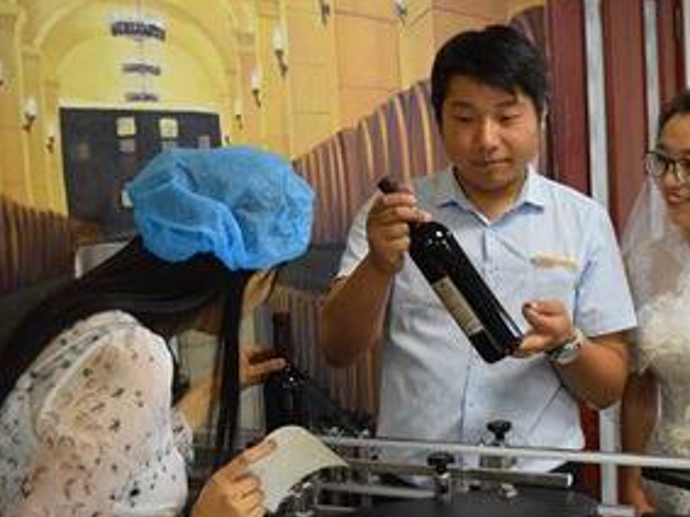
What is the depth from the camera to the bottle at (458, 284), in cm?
168.0
